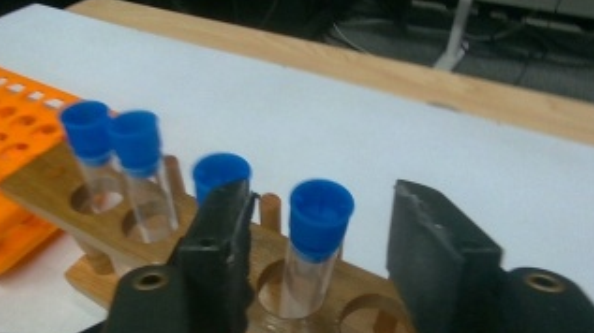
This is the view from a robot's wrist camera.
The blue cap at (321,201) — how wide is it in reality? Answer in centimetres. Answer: 1.3 centimetres
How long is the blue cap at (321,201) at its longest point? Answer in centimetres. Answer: 2.0 centimetres
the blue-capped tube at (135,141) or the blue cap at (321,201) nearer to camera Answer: the blue cap
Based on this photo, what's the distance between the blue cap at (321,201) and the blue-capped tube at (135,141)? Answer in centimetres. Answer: 6.3 centimetres
